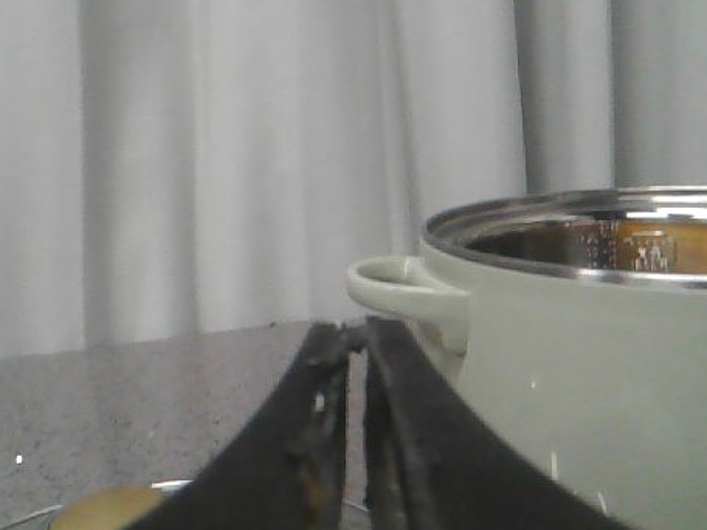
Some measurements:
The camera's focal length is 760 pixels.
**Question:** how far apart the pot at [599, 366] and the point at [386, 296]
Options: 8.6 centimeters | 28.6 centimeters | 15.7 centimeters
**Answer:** 8.6 centimeters

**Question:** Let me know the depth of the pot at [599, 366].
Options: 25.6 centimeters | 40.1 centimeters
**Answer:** 25.6 centimeters

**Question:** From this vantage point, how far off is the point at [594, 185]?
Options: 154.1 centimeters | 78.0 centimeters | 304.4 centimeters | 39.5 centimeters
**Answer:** 78.0 centimeters

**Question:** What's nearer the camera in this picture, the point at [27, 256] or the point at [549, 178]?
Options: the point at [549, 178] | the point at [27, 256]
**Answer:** the point at [27, 256]

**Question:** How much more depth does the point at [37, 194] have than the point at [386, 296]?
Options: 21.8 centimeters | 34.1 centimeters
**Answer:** 34.1 centimeters

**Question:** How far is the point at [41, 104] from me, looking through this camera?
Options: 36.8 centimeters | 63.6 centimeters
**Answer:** 63.6 centimeters

